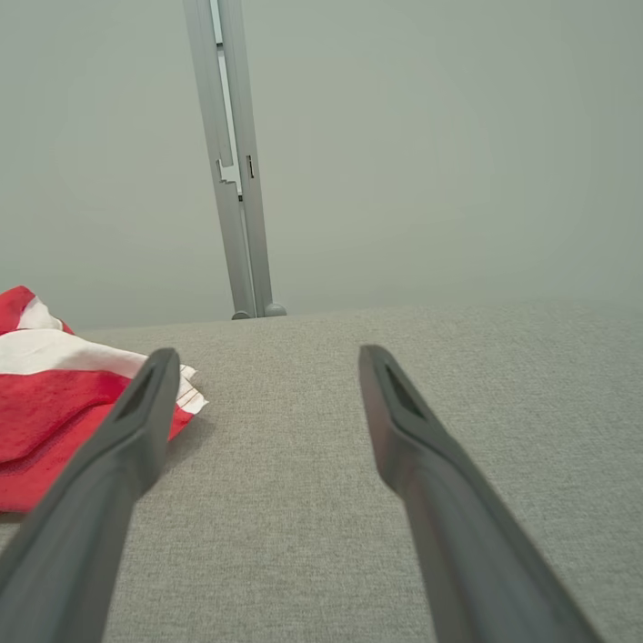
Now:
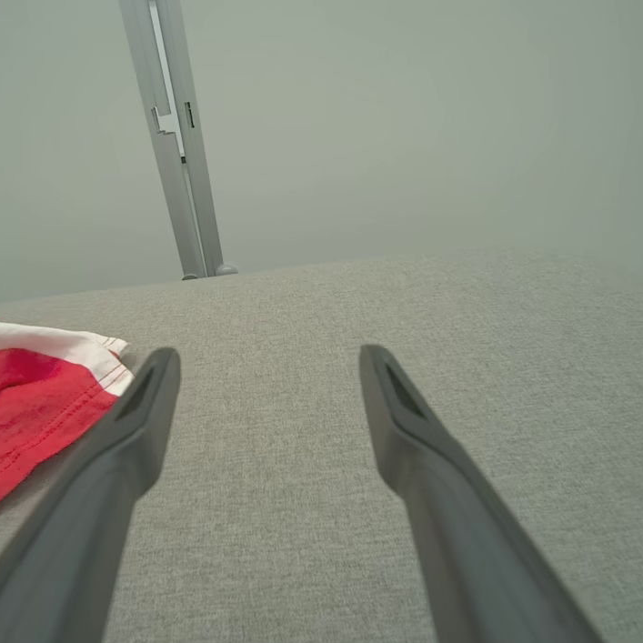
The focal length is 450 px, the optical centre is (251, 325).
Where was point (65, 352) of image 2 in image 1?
hidden
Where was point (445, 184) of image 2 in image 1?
[491, 234]
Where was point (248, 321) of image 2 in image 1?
[308, 362]
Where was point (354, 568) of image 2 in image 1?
[416, 594]
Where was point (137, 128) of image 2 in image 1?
[200, 176]
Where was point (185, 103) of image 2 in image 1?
[247, 156]
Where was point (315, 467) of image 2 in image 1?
[377, 501]
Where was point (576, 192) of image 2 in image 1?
[624, 245]
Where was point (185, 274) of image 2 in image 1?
[237, 311]
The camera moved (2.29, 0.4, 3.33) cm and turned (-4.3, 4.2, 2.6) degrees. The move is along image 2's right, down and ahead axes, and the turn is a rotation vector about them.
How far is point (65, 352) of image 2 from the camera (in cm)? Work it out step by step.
Match in image 1: hidden, so can't triangulate
Depth ≈ 26.9 cm
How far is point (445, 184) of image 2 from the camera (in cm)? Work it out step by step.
Match in image 1: (491, 234)
Lens distortion: small
Without the rotation = (491, 234) rotated by (4.3, -4.2, -2.6) degrees = (449, 192)
Shift in y = 192 − 184 = 8 px, too small to triangulate
Depth ≈ 71.6 cm
